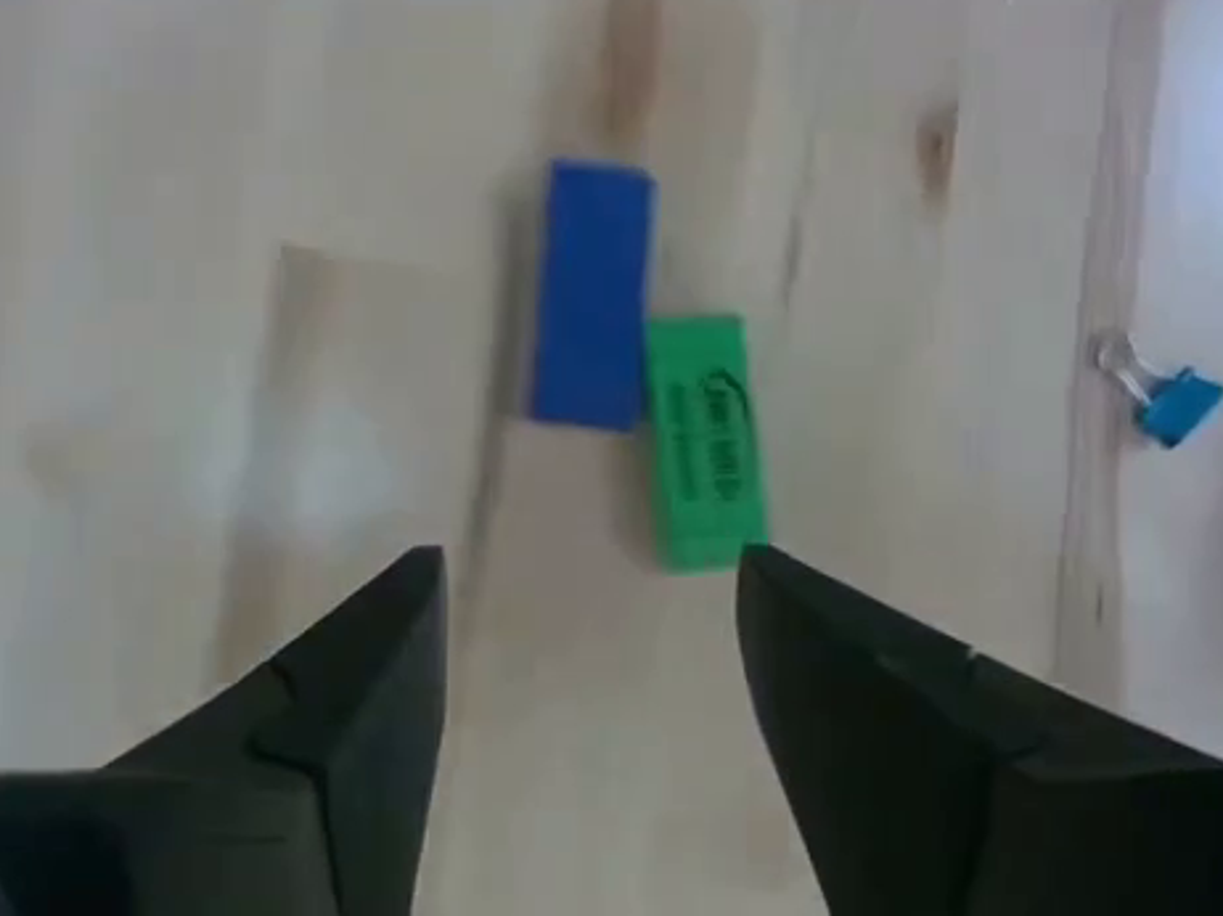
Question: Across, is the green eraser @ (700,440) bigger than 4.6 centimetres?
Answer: No.

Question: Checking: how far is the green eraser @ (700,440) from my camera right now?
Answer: 16.5 centimetres.

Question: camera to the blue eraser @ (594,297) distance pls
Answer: 16.4 centimetres.

